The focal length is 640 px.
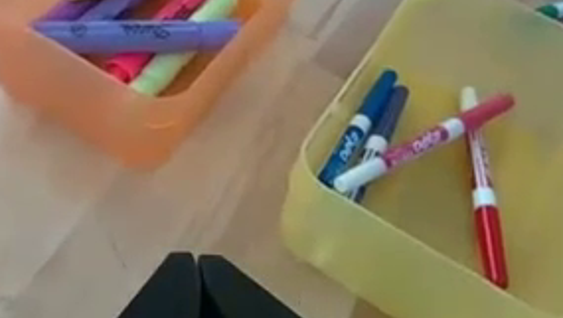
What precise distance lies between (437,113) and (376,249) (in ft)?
0.51

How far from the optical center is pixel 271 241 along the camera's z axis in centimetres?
32.9

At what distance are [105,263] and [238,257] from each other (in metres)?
0.07

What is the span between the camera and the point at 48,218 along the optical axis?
30.1cm

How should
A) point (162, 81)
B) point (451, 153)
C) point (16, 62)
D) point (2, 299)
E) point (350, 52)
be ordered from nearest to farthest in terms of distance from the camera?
1. point (2, 299)
2. point (16, 62)
3. point (162, 81)
4. point (451, 153)
5. point (350, 52)

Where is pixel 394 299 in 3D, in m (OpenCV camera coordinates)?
(0.050, 0.065, 0.310)

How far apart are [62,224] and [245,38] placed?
0.14 meters

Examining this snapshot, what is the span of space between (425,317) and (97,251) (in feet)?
0.51

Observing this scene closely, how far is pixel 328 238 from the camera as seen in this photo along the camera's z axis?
30.0 centimetres

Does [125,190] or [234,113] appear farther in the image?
[234,113]

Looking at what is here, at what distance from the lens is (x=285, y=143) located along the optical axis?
0.37 metres

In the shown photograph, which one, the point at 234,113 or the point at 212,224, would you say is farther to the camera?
the point at 234,113

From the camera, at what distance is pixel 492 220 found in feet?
1.18

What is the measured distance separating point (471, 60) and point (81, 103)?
238mm

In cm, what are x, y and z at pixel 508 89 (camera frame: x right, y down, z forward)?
(13.2, -4.1, 41.9)

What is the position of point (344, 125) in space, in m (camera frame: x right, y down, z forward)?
(0.034, -0.019, 0.382)

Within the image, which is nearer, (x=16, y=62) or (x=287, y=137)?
(x=16, y=62)

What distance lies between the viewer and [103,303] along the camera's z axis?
28.4 cm

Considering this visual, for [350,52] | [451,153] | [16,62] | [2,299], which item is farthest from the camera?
[350,52]

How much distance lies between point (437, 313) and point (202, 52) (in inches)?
7.62

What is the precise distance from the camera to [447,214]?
1.218 feet

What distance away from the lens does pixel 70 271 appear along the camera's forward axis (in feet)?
0.95

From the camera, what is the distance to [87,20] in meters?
0.36
